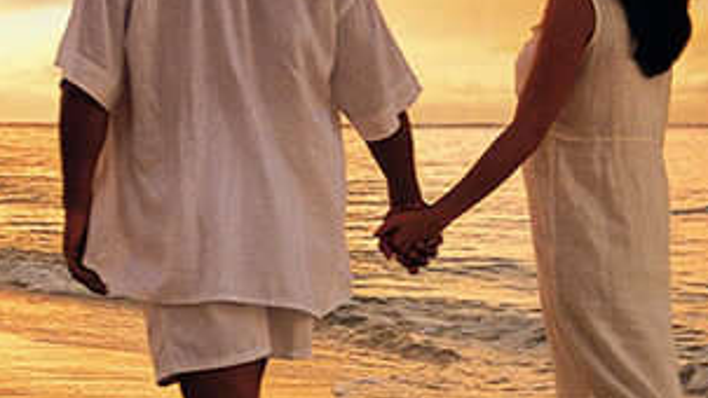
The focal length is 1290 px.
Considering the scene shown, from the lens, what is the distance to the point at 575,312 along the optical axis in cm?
323

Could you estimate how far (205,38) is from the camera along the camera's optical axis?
266 cm

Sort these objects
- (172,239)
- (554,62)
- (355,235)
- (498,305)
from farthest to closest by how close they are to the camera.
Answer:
(355,235), (498,305), (554,62), (172,239)

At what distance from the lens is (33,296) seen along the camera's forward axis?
13.3 metres

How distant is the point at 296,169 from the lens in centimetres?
270

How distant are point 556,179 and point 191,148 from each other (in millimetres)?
1041

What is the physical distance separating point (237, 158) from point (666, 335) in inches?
51.1

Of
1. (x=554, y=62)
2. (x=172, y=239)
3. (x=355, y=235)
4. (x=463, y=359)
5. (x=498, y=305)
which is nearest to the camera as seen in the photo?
(x=172, y=239)

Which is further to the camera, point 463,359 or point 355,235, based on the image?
point 355,235

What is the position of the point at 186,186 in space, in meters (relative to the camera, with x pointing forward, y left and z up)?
(2.64, 0.34, 0.03)

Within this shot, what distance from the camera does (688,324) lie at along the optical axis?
1182 centimetres

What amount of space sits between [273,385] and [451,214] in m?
5.29

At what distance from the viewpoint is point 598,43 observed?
10.4 feet

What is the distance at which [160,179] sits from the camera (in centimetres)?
267

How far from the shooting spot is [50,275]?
15.0 metres

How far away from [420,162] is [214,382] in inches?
1821

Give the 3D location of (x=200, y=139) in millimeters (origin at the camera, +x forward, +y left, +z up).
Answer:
(2644, 312, 123)

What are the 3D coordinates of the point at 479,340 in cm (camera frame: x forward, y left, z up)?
(1103, -107, -120)

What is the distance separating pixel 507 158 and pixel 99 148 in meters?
1.01

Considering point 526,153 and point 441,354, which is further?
point 441,354

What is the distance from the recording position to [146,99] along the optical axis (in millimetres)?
2676

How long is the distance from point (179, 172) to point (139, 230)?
0.50ft

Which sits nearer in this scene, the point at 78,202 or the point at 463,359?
the point at 78,202
